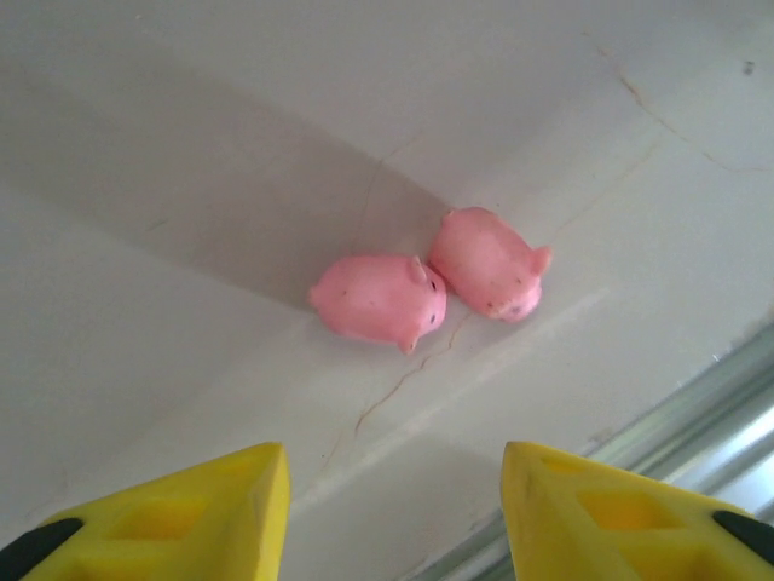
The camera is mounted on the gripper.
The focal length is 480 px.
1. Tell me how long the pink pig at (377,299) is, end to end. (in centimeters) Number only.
4
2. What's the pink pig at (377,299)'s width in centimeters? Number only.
3
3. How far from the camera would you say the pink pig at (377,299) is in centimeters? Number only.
16
